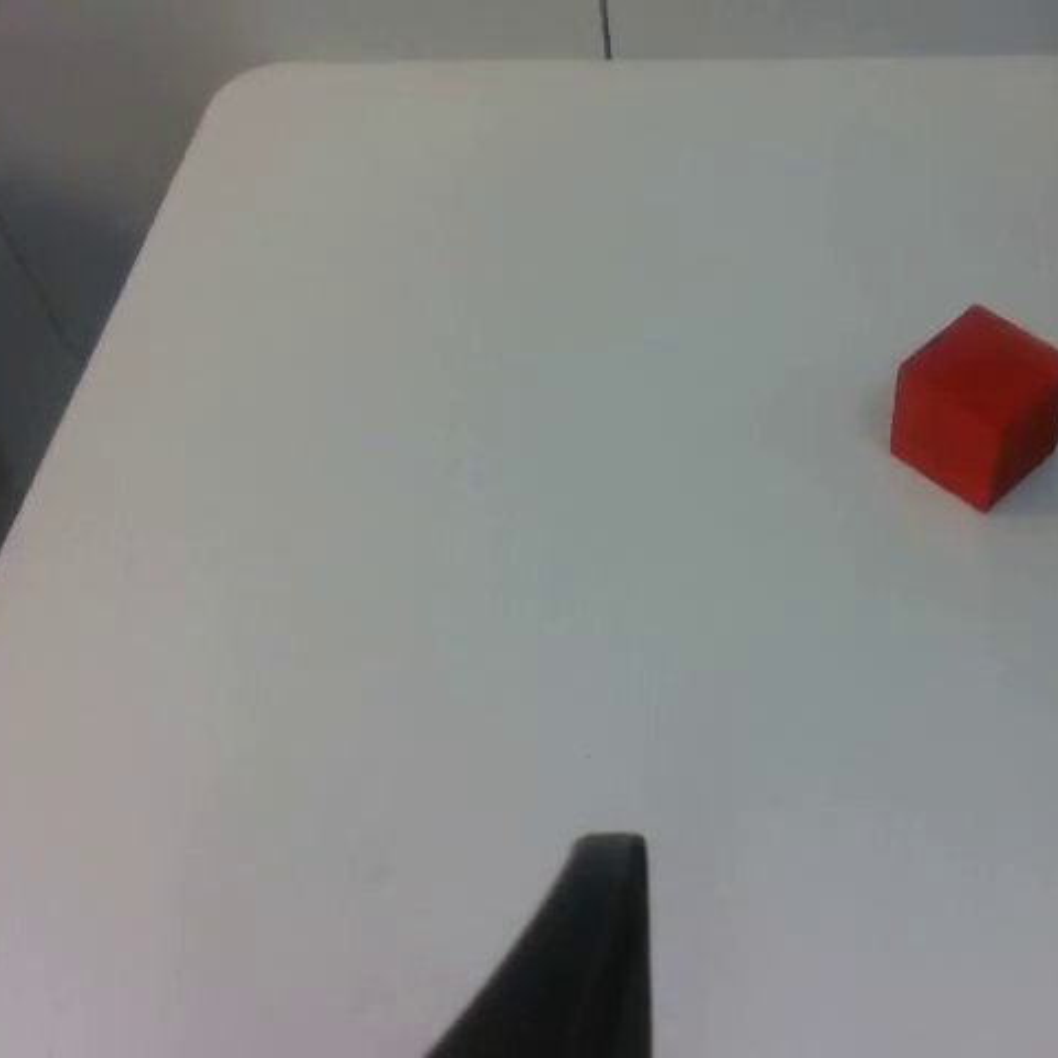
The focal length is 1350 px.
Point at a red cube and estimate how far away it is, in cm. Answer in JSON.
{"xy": [981, 406], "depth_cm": 50.5}
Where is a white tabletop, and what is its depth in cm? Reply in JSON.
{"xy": [527, 441], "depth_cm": 57.2}
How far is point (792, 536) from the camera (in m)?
0.53
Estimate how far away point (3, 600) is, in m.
0.53
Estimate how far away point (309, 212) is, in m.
0.68
